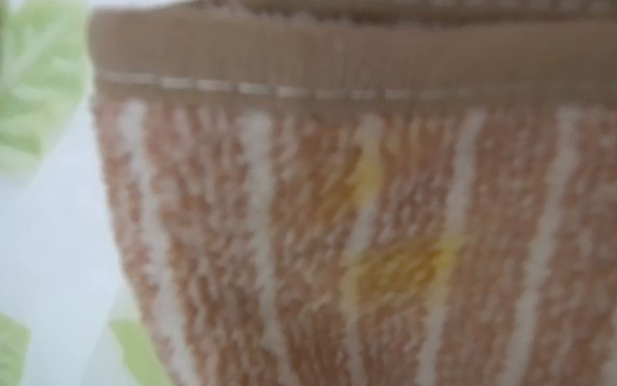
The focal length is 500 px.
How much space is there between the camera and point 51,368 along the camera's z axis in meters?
0.13

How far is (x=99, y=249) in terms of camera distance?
115 millimetres

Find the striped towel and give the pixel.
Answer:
(573, 333)

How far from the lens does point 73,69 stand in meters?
0.11

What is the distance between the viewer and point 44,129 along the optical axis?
11.4cm

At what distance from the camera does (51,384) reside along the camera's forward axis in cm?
12.6

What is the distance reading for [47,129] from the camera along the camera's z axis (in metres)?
0.11
